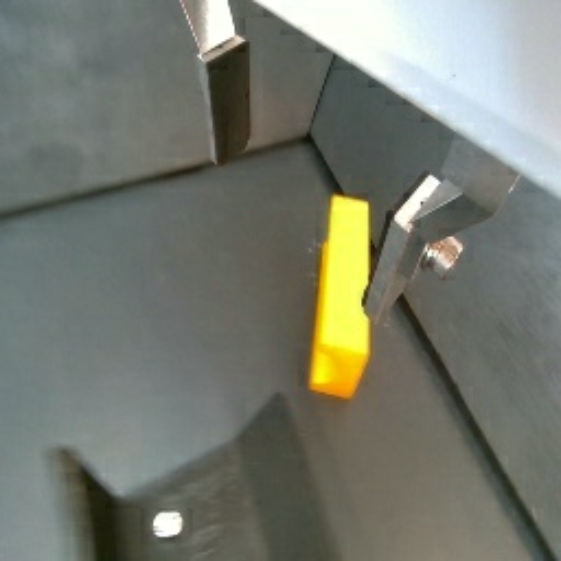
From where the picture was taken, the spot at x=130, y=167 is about 315 millimeters away.
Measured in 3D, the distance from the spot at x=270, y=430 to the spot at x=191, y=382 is 70 millimeters.
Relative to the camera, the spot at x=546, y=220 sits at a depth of 218 millimeters.
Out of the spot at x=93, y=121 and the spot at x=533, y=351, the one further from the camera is the spot at x=93, y=121.
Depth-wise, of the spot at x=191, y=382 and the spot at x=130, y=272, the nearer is the spot at x=191, y=382.
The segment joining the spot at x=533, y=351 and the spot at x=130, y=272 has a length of 287 millimeters.
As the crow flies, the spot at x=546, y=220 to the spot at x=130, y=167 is 326 millimeters.
